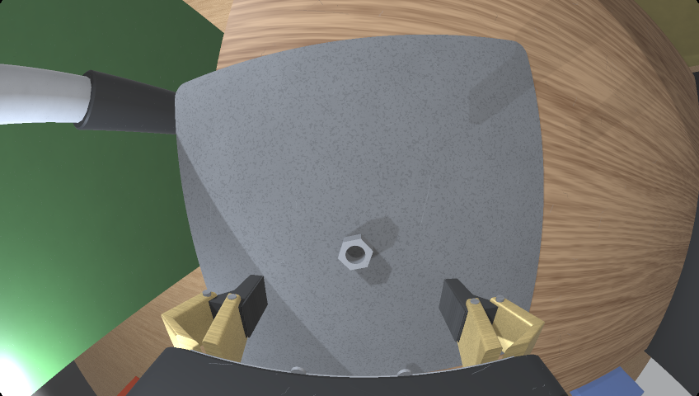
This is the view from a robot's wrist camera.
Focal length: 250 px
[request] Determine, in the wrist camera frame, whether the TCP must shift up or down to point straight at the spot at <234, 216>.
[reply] Up
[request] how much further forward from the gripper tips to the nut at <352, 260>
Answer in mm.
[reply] ~74 mm
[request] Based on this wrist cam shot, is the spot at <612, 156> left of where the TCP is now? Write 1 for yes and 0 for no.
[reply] 0
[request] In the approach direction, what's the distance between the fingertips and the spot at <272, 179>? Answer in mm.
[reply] ~85 mm
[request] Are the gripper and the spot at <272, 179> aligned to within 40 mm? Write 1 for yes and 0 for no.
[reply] 0
